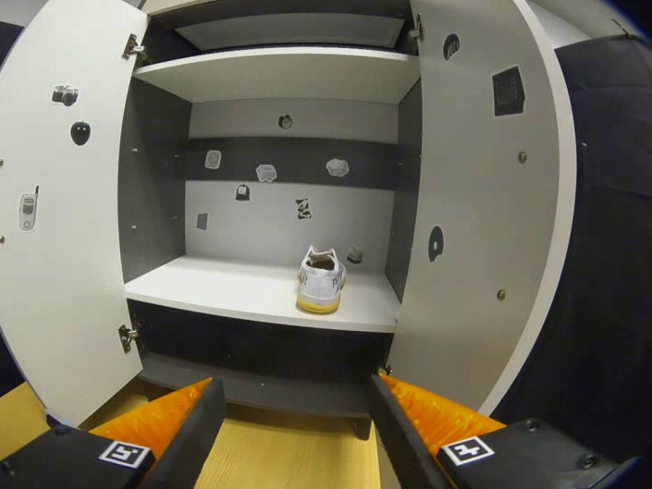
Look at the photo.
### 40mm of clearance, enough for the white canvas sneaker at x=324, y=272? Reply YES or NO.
NO

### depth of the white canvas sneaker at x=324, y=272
About 0.456m

